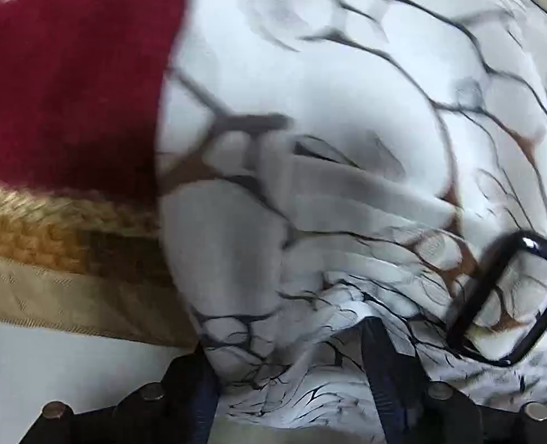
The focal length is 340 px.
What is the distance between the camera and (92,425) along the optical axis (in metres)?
0.06

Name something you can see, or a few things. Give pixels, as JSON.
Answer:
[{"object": "glossy black rectangular buckle", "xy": [515, 297]}]

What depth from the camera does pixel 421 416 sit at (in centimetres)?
6.2

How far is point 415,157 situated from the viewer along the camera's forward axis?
61 millimetres

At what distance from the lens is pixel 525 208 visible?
0.203 ft

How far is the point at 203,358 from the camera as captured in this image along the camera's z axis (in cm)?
8.4
